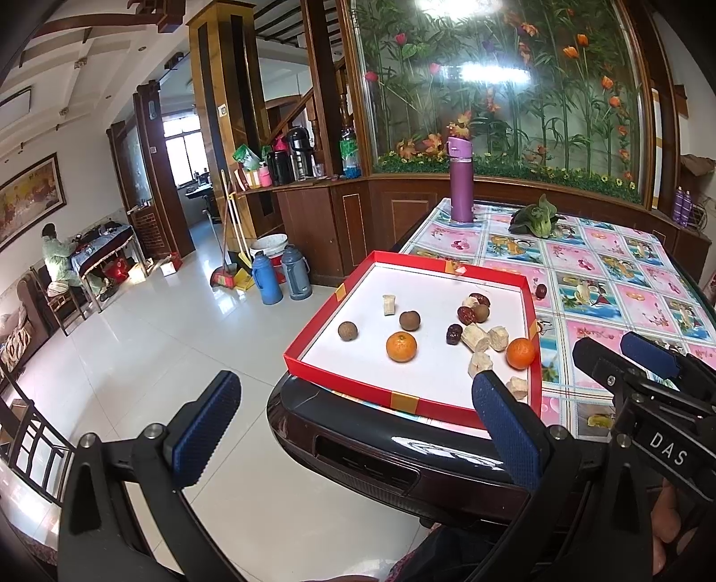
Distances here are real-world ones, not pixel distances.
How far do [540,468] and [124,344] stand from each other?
245.0 cm

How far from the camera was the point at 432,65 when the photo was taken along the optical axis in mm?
1034

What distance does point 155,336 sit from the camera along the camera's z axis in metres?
1.639

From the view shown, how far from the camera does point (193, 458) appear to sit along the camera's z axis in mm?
61

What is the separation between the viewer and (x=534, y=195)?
1.118 metres

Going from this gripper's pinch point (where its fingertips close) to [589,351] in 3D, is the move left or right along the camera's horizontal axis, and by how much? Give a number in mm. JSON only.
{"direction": "right", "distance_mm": 123}

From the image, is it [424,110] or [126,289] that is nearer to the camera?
[424,110]

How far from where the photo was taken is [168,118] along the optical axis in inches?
129.83

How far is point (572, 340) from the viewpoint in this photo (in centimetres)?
26.9

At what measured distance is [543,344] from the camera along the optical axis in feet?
0.911

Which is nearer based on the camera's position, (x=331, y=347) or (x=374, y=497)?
(x=374, y=497)

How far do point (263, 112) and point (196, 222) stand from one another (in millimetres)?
2710

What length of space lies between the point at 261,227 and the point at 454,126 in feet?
5.121

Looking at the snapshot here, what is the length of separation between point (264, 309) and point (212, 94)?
1728 millimetres

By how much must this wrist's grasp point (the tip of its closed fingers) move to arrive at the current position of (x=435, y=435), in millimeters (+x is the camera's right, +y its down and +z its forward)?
(69, 86, 79)

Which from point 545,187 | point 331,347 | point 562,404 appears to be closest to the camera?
point 562,404

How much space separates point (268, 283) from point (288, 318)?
10.93 inches

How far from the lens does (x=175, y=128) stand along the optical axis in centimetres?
351.9

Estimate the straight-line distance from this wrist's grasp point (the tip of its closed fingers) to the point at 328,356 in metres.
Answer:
0.176

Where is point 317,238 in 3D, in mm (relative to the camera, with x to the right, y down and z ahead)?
(-234, -359, 1702)

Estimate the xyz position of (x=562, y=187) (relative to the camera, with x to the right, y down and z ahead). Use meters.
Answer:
(1.070, -0.554, 1.041)

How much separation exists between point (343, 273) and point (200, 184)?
3662 millimetres

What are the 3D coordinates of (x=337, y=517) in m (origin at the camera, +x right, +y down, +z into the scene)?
(-0.059, 0.744, 0.703)

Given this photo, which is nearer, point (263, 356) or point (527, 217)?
point (527, 217)

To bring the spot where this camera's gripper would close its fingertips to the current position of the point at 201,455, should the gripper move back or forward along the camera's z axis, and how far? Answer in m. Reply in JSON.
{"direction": "back", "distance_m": 0.064}

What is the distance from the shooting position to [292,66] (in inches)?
132.55

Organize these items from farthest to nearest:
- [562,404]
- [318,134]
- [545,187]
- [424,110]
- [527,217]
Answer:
[318,134] → [424,110] → [545,187] → [527,217] → [562,404]
